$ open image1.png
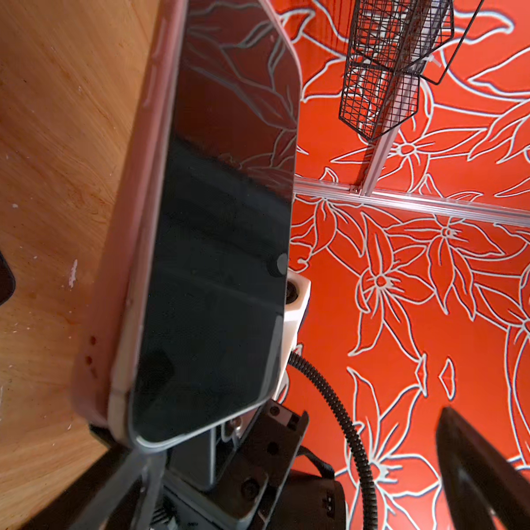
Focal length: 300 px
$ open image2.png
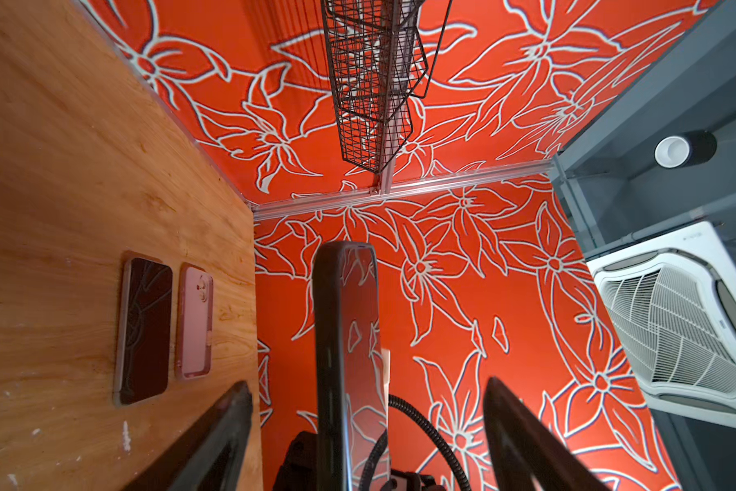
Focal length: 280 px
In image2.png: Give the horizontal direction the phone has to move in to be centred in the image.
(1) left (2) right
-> (2)
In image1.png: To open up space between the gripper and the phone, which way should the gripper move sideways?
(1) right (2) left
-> (1)
